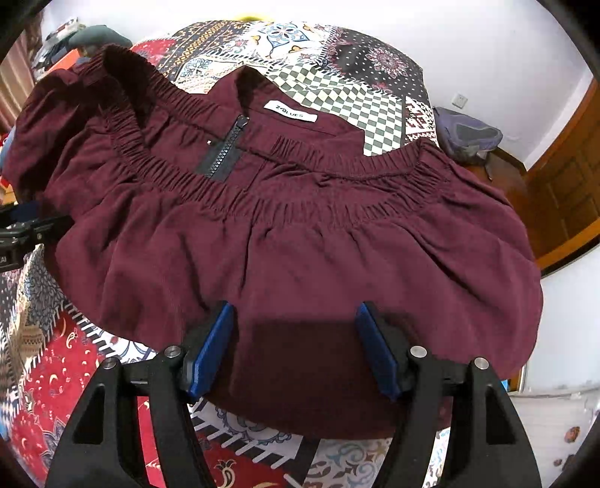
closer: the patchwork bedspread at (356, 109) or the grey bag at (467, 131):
patchwork bedspread
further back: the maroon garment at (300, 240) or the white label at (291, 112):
white label
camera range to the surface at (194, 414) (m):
0.10
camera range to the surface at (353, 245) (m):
0.15
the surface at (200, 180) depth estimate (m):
0.16
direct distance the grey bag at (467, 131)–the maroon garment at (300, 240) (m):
1.27
